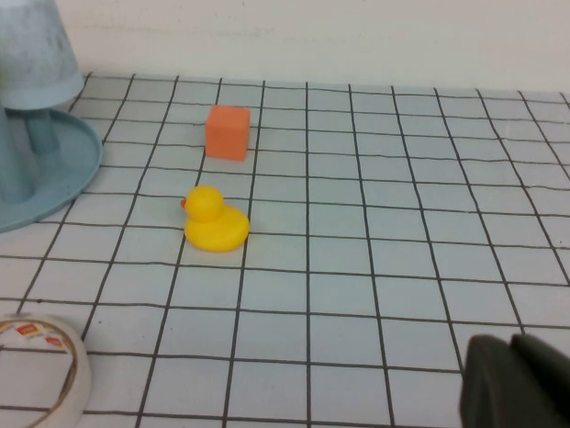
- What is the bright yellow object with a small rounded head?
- It is a toy duck.
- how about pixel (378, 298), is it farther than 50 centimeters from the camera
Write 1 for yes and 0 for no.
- 0
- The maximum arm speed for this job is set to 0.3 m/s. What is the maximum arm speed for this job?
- 0.3 m/s
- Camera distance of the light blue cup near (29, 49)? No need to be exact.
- 41 centimeters
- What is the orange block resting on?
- The orange block is resting on a white surface marked with a grid of black lines.
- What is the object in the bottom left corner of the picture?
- A round, ring-shaped object, like a tape roll
